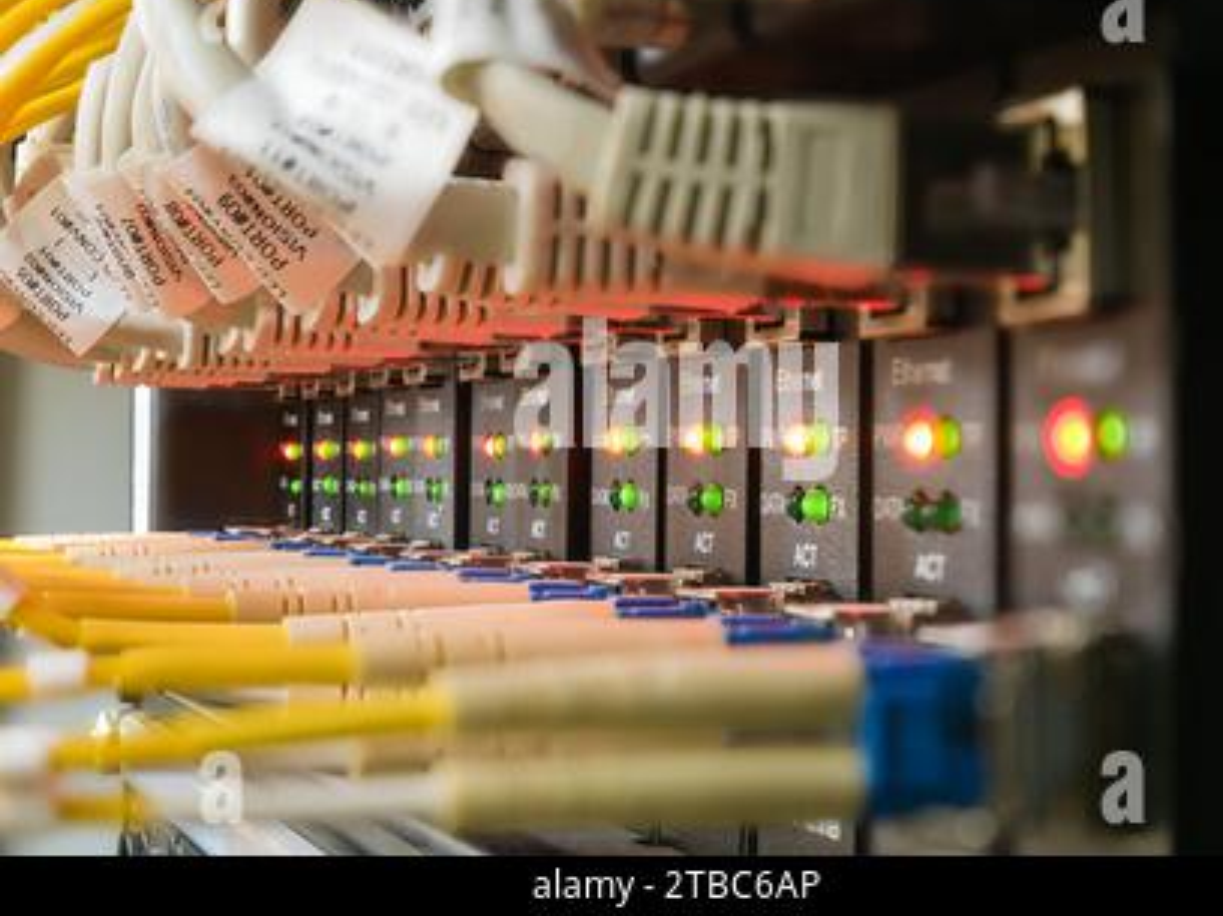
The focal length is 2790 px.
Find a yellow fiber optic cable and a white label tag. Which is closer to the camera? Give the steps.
Yellow fiber optic cable: pixel (256, 731), depth ≈ 20.1 cm
White label tag: pixel (347, 121), depth ≈ 23.7 cm
Depths: 20.1 < 23.7
Closer: yellow fiber optic cable
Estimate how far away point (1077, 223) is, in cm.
20.6
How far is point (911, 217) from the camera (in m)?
0.20
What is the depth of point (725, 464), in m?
0.29
